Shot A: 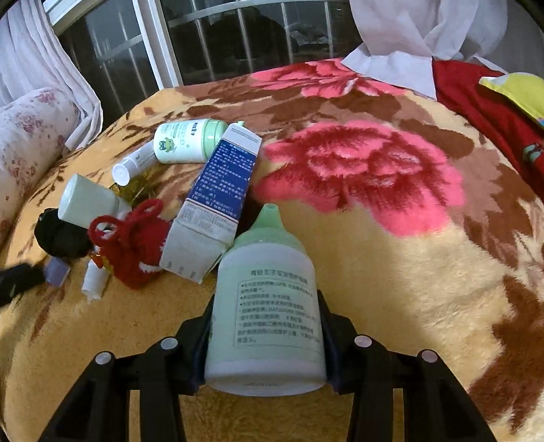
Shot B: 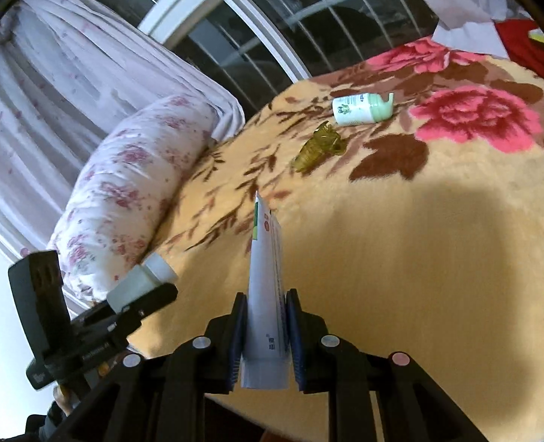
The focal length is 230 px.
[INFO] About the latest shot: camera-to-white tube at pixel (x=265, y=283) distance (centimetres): 11.5
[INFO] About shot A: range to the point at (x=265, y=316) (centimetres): 7.4
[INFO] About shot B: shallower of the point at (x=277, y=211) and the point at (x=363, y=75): point at (x=277, y=211)
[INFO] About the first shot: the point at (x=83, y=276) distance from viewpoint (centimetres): 16.0
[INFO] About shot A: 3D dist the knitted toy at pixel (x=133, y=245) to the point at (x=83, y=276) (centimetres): 9.3
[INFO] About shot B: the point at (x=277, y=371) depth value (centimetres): 8.7
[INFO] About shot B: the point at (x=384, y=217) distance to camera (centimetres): 19.2
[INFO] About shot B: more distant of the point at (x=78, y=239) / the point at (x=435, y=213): point at (x=78, y=239)
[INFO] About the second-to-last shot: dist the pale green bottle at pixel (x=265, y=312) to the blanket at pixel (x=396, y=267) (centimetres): 9.8
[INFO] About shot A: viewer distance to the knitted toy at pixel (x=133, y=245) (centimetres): 13.8
